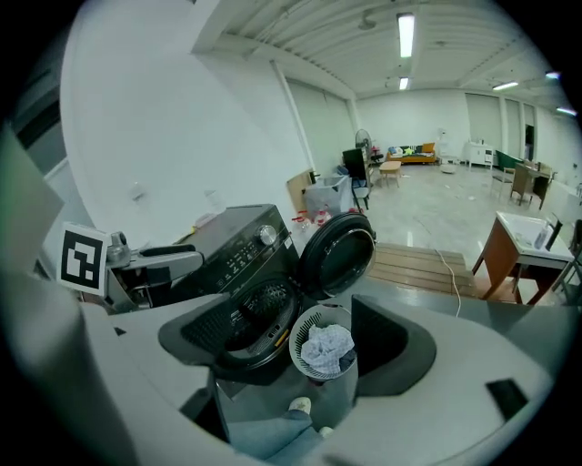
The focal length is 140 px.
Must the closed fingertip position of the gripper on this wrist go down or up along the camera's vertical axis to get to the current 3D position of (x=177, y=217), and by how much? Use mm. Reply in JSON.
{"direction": "up", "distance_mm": 146}

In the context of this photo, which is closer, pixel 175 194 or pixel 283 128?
pixel 175 194

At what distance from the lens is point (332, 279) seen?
0.604m

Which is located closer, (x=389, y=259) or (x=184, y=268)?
(x=184, y=268)

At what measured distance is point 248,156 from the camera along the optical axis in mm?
1192

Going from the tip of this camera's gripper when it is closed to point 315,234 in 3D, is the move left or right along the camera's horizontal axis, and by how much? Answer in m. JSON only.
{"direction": "right", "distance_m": 0.097}

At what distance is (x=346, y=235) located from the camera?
1.726 feet

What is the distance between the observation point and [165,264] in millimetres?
125

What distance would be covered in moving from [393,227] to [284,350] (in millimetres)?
1951

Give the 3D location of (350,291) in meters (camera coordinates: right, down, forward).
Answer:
(0.439, 0.456, 0.928)

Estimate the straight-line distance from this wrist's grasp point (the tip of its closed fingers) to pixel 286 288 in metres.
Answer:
0.514

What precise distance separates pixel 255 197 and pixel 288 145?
85.5cm

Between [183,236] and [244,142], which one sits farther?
[244,142]

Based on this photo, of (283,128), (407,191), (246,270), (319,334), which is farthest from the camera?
(407,191)

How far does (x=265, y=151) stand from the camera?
4.327 ft

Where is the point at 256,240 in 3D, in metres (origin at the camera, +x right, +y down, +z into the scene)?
(-0.107, 0.031, 0.412)

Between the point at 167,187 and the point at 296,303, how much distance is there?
1.127 meters

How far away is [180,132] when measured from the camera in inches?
28.41

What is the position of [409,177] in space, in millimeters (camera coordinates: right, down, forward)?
(3201, -1457, 2900)

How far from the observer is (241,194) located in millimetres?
1196

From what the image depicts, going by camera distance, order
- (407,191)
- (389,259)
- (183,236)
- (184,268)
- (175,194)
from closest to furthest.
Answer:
(184,268)
(183,236)
(175,194)
(389,259)
(407,191)

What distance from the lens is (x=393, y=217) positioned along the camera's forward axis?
1.850m

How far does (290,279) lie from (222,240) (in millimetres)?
332

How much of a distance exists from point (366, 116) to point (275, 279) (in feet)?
18.924

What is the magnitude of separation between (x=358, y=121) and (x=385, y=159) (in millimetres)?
1645

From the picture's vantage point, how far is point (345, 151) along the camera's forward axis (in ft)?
7.963

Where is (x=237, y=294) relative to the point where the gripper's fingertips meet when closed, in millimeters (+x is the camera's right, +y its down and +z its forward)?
(-153, 136, 262)
